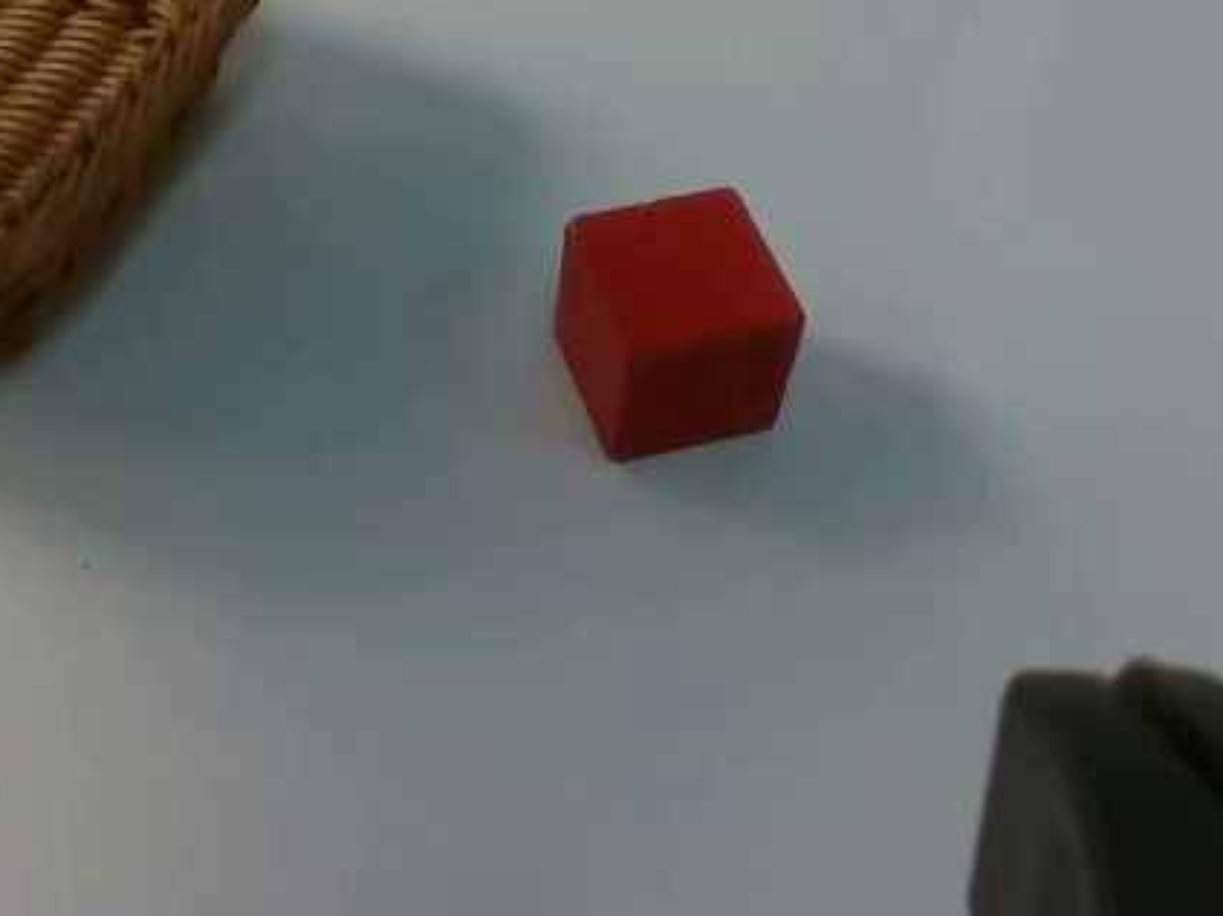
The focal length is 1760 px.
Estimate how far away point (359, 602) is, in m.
0.453
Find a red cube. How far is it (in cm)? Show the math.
Pixel: (683, 319)
Opposite edges: (654, 203), (705, 440)
Size in the image = sqrt((705 - 654)^2 + (440 - 203)^2) = 242 px
True size: about 6.7 cm
Depth = focal length * true size / size in the image = 1760 * 6.7 / 242 = 48.7 cm
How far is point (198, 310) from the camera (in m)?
0.516
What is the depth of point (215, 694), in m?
0.435
